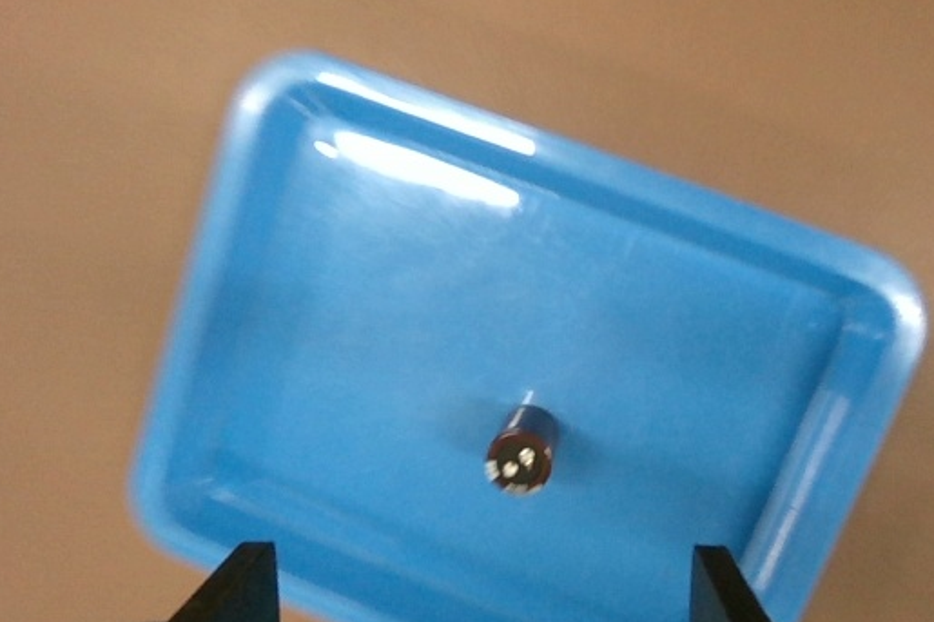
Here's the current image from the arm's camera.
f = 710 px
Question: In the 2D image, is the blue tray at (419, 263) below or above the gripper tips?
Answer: In the 2D image, the blue tray at (419, 263) is above the gripper tips.

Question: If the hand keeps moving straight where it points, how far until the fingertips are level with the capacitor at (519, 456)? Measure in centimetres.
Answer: It's 14.2 cm.

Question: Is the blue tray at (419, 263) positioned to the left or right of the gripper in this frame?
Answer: It's left for the blue tray at (419, 263).

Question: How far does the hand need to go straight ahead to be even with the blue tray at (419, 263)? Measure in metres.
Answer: Estimated 0.193 m.

